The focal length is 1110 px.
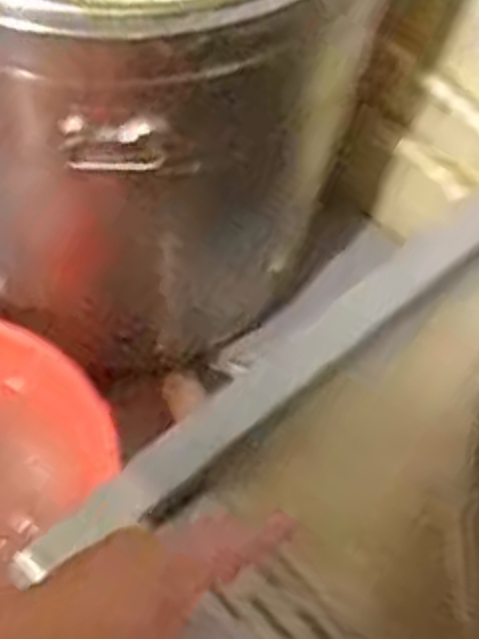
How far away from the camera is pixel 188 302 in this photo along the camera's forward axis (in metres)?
1.247

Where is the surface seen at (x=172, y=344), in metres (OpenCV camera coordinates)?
(-0.077, 0.028, 1.282)

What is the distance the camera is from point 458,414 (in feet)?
2.556

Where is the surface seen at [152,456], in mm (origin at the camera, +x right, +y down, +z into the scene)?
(-51, 79, 647)

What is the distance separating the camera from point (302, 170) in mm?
1146

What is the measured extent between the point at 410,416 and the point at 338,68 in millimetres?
364

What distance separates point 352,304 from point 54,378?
54.4 cm

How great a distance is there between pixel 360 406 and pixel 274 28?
0.297 metres

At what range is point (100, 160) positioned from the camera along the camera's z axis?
0.944m

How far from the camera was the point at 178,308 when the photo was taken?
1253 mm

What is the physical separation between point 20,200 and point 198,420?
591mm

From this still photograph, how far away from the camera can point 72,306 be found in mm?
1275

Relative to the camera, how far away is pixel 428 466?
78.6 cm

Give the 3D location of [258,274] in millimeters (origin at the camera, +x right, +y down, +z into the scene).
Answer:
(20, -50, 1248)

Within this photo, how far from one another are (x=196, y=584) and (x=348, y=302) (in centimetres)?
19.4

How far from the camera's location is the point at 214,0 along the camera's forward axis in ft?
2.757

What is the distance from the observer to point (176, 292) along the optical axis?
4.057ft

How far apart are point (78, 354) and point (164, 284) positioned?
0.156m
